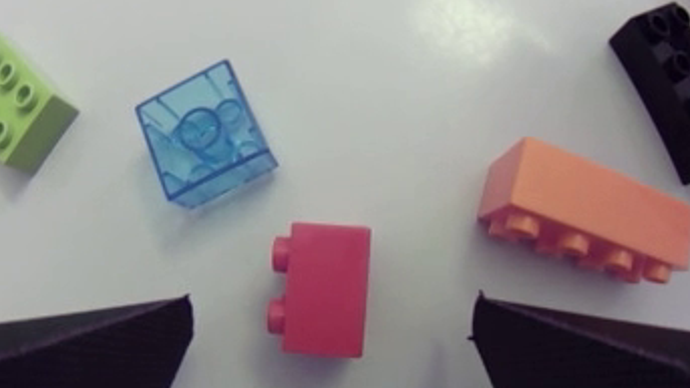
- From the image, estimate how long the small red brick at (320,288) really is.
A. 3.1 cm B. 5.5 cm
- A.
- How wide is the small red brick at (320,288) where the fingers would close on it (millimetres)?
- 19 mm.
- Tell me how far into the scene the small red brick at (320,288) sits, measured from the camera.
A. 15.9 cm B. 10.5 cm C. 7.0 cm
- B.
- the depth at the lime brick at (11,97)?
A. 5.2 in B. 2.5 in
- A.
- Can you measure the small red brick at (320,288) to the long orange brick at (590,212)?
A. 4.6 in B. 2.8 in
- B.
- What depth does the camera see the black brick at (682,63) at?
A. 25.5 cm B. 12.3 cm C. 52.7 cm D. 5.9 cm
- B.
